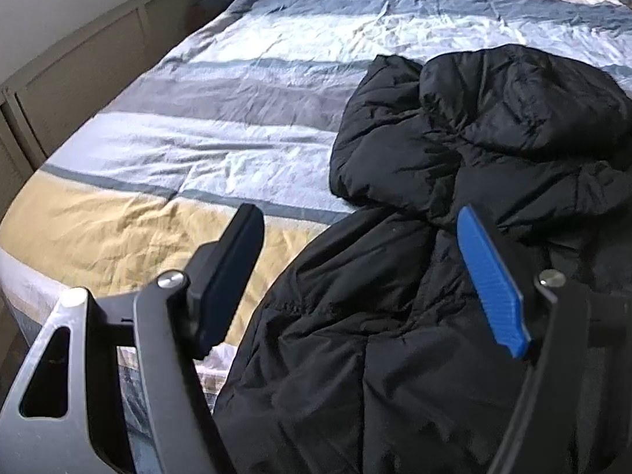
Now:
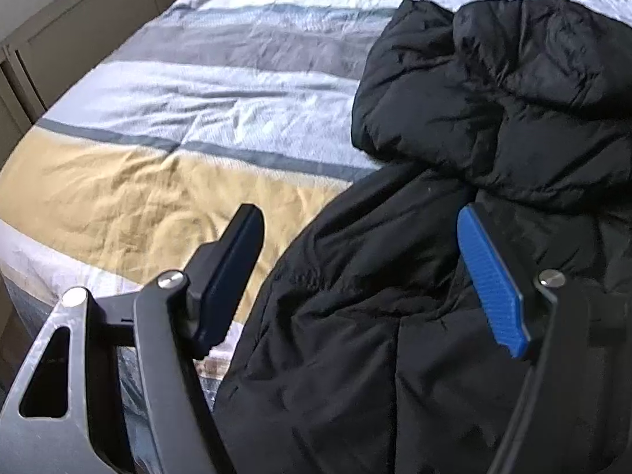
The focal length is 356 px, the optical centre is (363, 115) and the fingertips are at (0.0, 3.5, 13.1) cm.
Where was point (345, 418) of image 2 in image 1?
[321, 412]
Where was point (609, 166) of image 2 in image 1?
[554, 203]
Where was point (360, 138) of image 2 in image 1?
[336, 187]
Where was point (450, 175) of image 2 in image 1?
[413, 217]
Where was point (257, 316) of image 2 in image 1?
[250, 337]
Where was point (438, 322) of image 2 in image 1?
[400, 339]
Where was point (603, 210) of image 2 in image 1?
[551, 241]
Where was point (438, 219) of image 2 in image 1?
[401, 255]
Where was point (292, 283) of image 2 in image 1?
[278, 310]
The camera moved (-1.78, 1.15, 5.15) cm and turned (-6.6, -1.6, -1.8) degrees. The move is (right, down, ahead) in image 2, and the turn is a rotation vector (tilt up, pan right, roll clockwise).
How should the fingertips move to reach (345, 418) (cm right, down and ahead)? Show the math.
In image 1: (321, 412)
Lens distortion: too large to triangulate
Estimated depth ≈ 13.2 cm
Right of the camera ≈ -0.9 cm
Down from the camera ≈ 15.5 cm
From the fingertips = (right, down, depth) - fingertips = (-0.9, 15.5, 13.2) - (0.0, 3.5, 13.1) = (-0.9, 12.0, 0.1) cm
Between the fingers? no
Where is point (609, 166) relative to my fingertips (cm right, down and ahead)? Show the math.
In image 1: (554, 203)
Lens distortion: too large to triangulate
Estimated depth ≈ 23.1 cm
Right of the camera ≈ 19.5 cm
Down from the camera ≈ 4.1 cm
From the fingertips = (right, down, depth) - fingertips = (19.5, 4.1, 23.1) - (0.0, 3.5, 13.1) = (19.5, 0.6, 10.0) cm
Between the fingers? no
